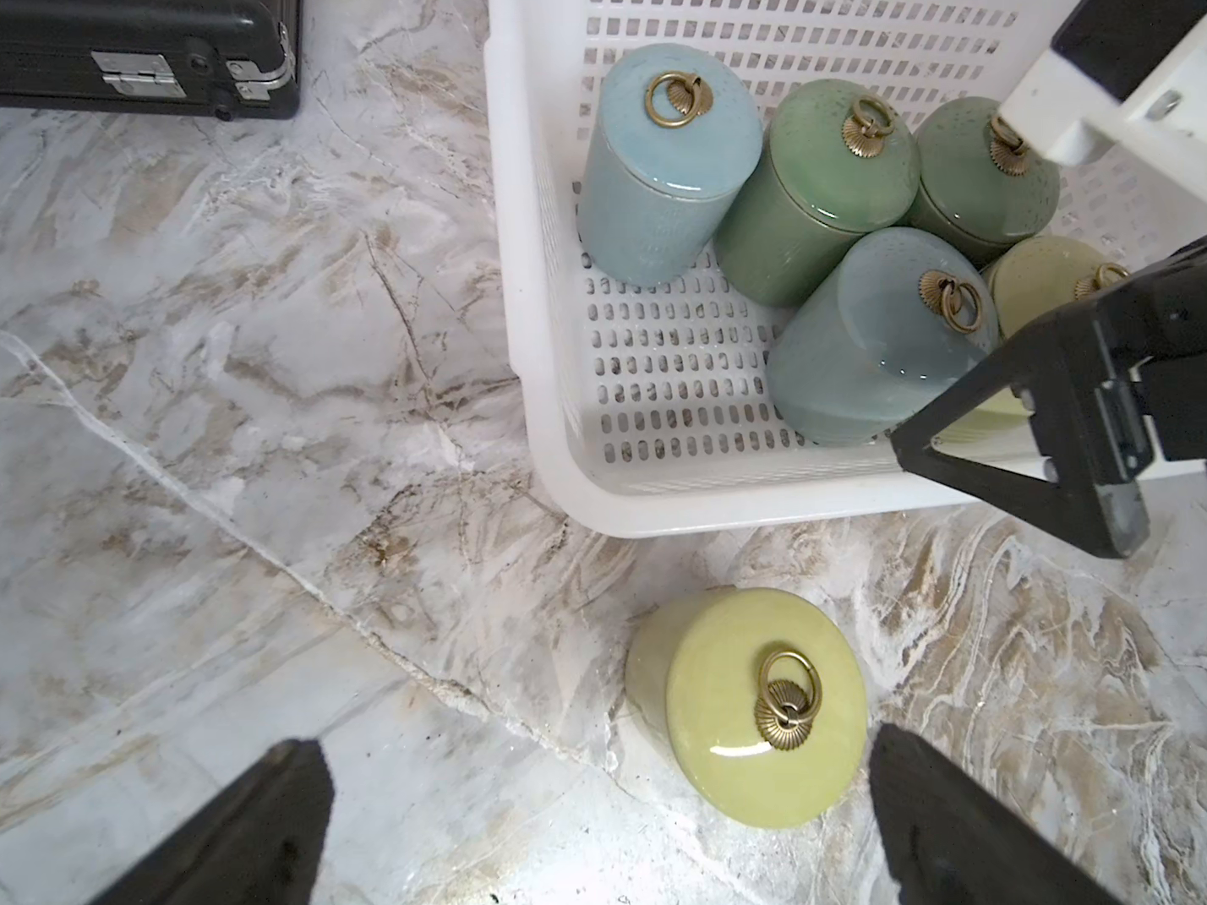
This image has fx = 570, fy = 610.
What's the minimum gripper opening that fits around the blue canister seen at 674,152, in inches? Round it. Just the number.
3
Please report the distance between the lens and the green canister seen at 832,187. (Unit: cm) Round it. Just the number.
26
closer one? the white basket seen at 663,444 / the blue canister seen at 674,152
blue canister
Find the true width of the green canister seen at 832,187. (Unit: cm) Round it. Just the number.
6
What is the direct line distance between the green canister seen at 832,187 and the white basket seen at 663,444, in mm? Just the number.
144
